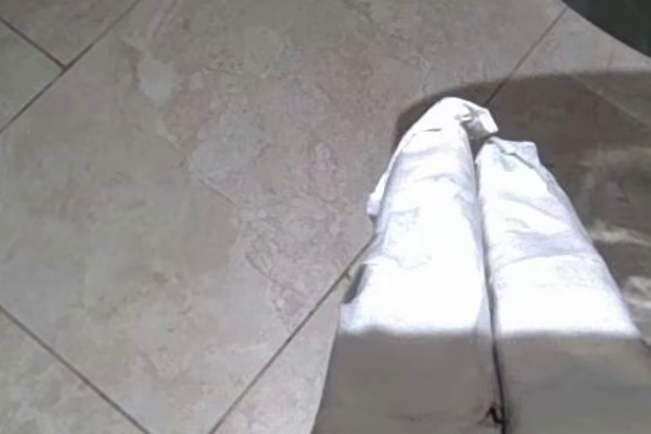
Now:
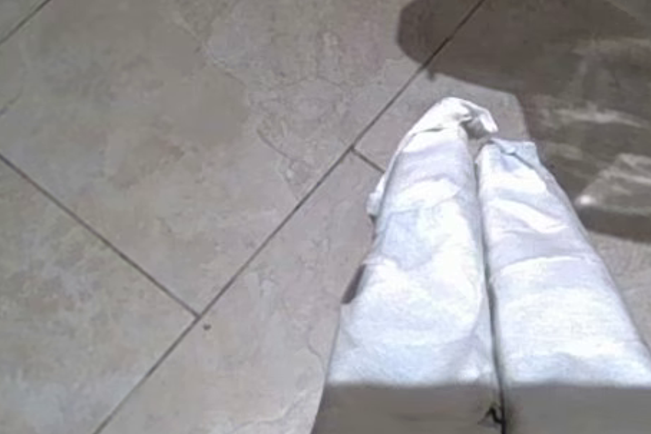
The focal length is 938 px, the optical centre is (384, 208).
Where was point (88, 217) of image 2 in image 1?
[66, 352]
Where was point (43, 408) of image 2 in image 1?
out of view
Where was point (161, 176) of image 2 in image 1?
[143, 306]
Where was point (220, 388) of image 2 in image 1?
out of view
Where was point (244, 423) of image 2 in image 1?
out of view
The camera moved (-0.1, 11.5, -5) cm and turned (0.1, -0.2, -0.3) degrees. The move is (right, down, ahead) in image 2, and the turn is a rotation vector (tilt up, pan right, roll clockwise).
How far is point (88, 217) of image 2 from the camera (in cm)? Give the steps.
In image 1: (66, 352)
Lens distortion: small
With the camera's turn undone = (66, 352) rotated by (-0.1, 0.2, 0.3) degrees = (69, 352)
Disparity in y = 352 − 217 = 135 px
Pixels from centre = 352 − 208 = 144 px
Depth = (focal length × move down − pixels from centre × move ahead) ÷ disparity = (938 × 11.5 − 144 × (-5)) ÷ 135 = (10787 − (-720)) ÷ 135 = 11507 ÷ 135 = 85.2 cm
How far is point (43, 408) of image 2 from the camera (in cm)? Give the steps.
In image 1: out of view, so can't triangulate
Depth by eye ≈ 77.5 cm
